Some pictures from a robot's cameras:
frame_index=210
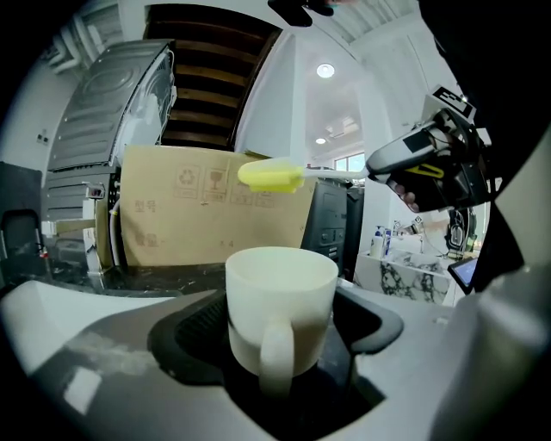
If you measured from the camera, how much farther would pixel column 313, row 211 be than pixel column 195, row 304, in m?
By about 0.810 m.
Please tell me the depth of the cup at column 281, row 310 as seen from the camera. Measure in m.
Maybe 0.068 m.
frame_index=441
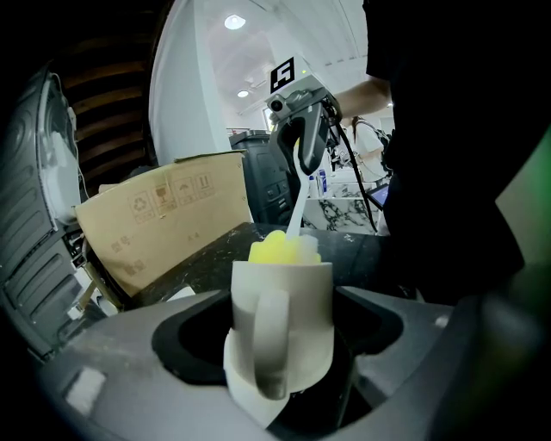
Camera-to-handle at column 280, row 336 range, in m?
I'd say 0.066 m.
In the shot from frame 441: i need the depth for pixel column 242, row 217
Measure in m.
Roughly 0.509 m.
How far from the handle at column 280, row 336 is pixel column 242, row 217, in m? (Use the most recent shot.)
It comes to 0.477 m.
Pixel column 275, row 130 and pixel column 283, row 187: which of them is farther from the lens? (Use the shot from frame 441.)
pixel column 283, row 187
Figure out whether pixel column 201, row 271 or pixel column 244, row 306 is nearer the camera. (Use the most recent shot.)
Should be pixel column 244, row 306.
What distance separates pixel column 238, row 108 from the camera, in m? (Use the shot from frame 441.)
The camera is 4.174 m from pixel column 238, row 108.
